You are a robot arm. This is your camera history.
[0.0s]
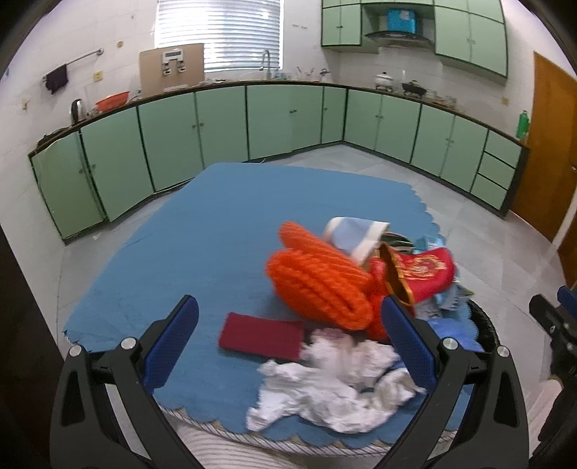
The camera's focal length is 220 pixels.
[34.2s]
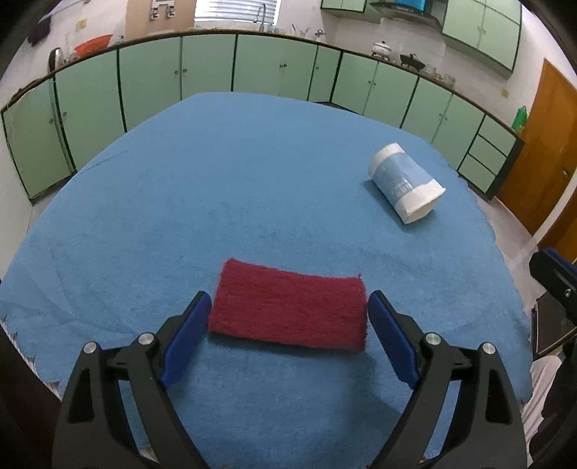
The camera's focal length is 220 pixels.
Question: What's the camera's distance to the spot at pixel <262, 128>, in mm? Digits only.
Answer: 287

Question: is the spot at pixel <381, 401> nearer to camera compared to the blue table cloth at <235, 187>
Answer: yes

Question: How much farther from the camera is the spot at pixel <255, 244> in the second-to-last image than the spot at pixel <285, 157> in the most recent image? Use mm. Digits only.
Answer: 97

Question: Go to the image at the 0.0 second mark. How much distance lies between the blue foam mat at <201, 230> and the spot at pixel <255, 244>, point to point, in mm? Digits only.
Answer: 104

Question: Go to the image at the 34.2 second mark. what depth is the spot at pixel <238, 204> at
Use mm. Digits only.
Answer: 175

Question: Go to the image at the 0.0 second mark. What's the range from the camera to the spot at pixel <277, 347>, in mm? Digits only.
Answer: 196

